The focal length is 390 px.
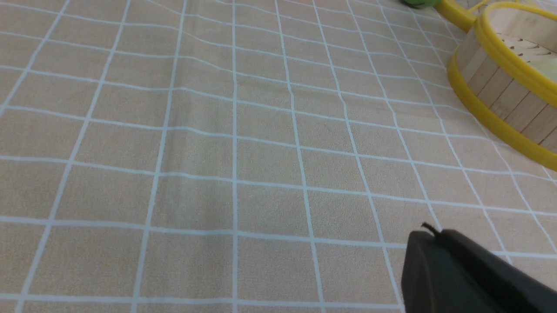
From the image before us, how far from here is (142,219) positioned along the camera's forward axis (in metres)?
0.216

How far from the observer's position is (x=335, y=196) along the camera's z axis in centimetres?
27.2

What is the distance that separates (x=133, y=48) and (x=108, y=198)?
0.150 m

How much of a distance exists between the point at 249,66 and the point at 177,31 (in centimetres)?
7.2

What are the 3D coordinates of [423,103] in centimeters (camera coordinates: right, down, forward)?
(14.2, -5.8, 39.4)

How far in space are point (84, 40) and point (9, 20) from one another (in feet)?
0.180

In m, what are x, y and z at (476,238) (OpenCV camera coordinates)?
(0.142, 0.056, 0.289)

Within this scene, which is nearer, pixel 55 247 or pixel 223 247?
pixel 55 247

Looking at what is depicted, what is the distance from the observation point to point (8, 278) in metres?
0.176

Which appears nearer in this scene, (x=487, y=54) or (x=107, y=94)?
(x=107, y=94)

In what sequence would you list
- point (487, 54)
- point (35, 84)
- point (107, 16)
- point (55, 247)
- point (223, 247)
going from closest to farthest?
1. point (55, 247)
2. point (223, 247)
3. point (35, 84)
4. point (107, 16)
5. point (487, 54)

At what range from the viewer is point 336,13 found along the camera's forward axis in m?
0.475

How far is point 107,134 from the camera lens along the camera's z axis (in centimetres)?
24.9

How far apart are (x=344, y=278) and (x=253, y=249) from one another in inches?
2.21

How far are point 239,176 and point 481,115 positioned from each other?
0.267 meters

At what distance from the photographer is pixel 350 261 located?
0.787 feet

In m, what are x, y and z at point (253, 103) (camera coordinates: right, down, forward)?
(-0.022, -0.046, 0.313)

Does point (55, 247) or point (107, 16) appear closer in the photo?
point (55, 247)

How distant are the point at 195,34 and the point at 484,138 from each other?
0.288 m

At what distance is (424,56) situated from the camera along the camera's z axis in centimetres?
46.7

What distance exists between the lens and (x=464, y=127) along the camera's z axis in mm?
382

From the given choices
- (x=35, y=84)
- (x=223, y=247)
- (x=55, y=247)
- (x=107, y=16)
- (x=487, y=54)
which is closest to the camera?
(x=55, y=247)

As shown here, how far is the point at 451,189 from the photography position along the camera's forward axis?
31.6 centimetres
